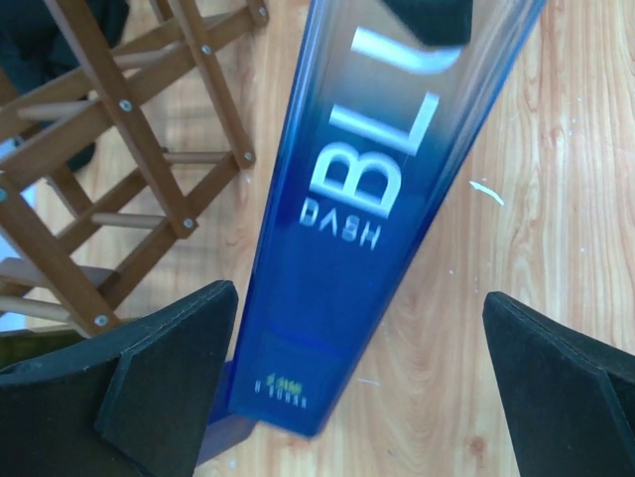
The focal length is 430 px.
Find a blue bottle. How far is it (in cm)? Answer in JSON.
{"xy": [398, 83], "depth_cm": 11.8}
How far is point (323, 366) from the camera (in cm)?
16.9
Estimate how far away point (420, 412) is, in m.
0.366
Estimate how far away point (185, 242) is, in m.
0.475
